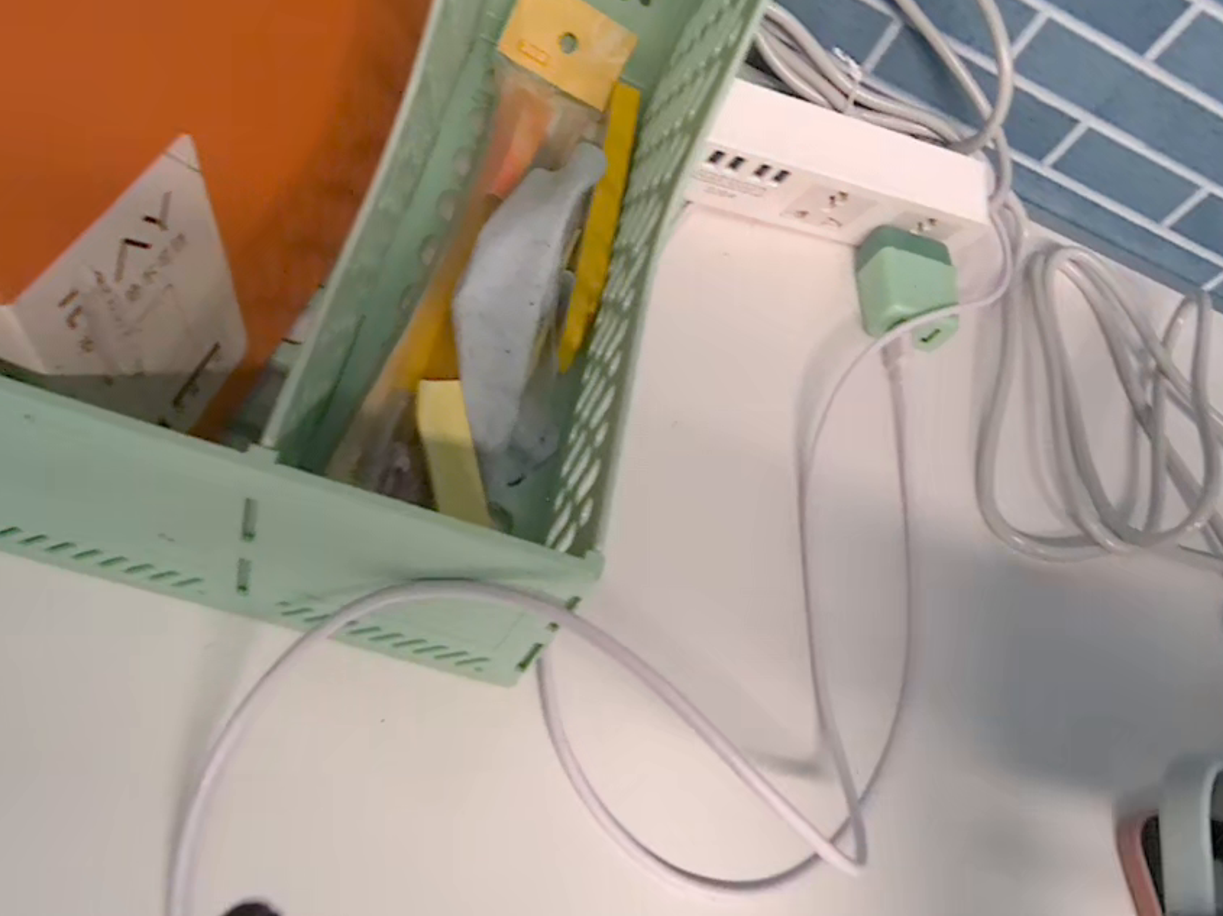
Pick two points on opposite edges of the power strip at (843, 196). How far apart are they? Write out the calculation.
True size ≈ 5.4 cm
Opposite edges: (829, 240), (868, 123)
Size in the image = √((868 - 829)² + (240 - 123)²) = 123 px
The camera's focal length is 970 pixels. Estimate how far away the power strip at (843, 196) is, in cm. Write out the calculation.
Distance = focal length × true size / size in the image = 970 × 5.4 / 123 = 42.6 cm
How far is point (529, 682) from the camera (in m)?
0.309
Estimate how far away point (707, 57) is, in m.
0.325
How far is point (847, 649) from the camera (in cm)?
36.7
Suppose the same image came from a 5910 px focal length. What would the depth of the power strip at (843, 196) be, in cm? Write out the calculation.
Distance = focal length × true size / size in the image = 5910 × 5.4 / 123 = 259.5 cm
